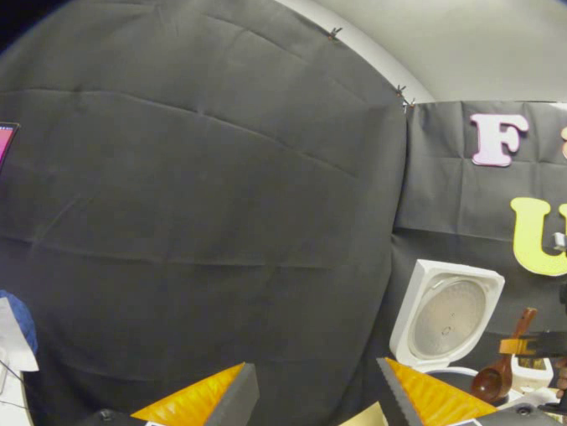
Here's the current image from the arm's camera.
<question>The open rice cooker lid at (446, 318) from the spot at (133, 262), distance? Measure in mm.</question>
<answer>707 mm</answer>
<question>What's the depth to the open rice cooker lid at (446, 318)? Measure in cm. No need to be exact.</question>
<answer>45 cm</answer>
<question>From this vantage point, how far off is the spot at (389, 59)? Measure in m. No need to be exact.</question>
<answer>2.55 m</answer>
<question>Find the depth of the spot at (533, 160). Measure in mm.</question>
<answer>785 mm</answer>
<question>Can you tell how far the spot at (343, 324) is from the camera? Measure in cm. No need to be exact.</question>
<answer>98 cm</answer>
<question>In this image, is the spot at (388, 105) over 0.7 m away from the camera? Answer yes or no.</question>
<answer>yes</answer>
